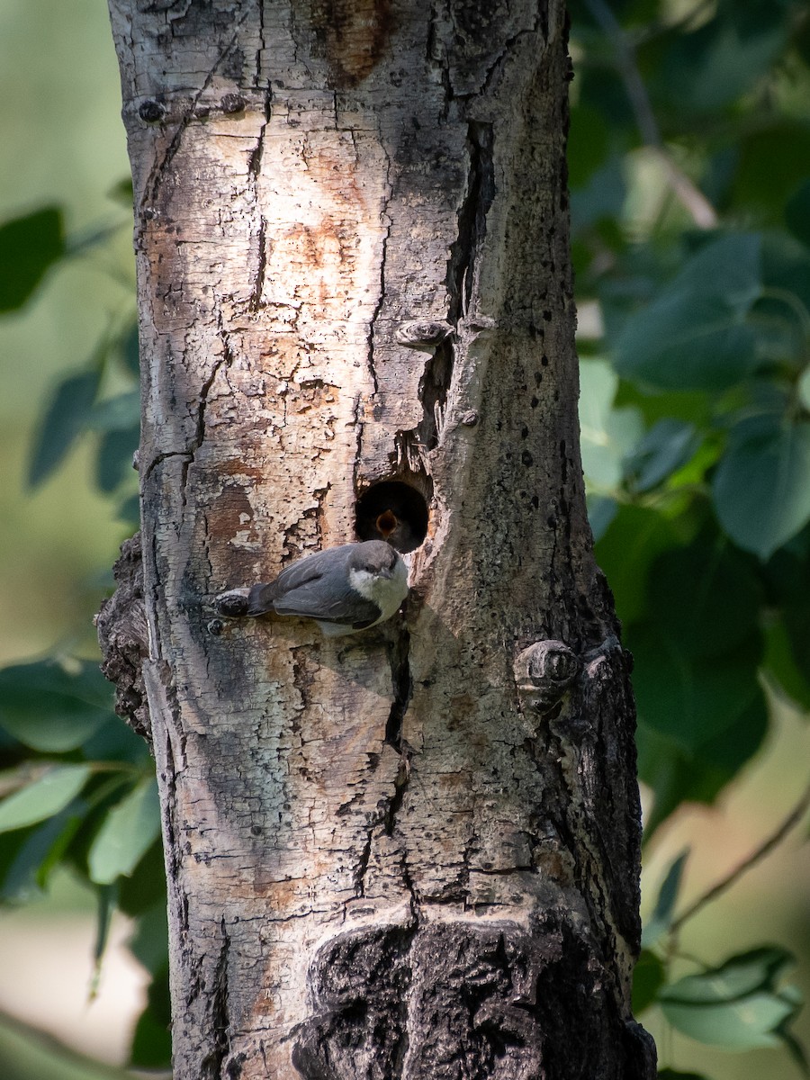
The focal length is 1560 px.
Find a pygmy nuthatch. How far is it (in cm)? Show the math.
Pixel: (331, 588)
Edge pixels: (215, 605), (407, 577)
Apparent size = √((407 - 215)² + (605 - 577)²) = 194 px
Physical size ≈ 9.4 cm
Distance from the camera = focal length · physical size / apparent size = 1560 · 9.4 / 194 = 75.6 cm
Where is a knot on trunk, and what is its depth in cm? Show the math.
Pixel: (126, 638)
Edge pixels: (124, 541), (133, 729)
Apparent size = √((133 - 124)² + (729 - 541)²) = 188 px
Physical size ≈ 10.4 cm
Distance from the camera = focal length · physical size / apparent size = 1560 · 10.4 / 188 = 86.3 cm
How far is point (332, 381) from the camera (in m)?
0.79
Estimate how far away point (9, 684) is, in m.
1.04
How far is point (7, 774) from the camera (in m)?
1.11
